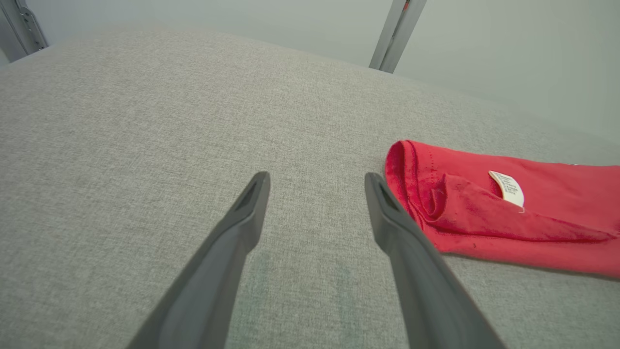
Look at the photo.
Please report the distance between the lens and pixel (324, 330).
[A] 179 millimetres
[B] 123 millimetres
[B]
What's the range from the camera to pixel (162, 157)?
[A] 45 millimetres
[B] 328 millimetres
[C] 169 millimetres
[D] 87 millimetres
[C]
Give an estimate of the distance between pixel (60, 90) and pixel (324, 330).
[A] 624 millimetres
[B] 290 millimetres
[B]
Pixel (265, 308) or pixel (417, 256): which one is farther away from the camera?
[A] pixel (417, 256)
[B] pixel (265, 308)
[B]
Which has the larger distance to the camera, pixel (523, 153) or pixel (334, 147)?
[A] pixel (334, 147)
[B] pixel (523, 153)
[B]
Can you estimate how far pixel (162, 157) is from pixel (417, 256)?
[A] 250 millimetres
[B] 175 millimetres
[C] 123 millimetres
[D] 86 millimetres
[B]
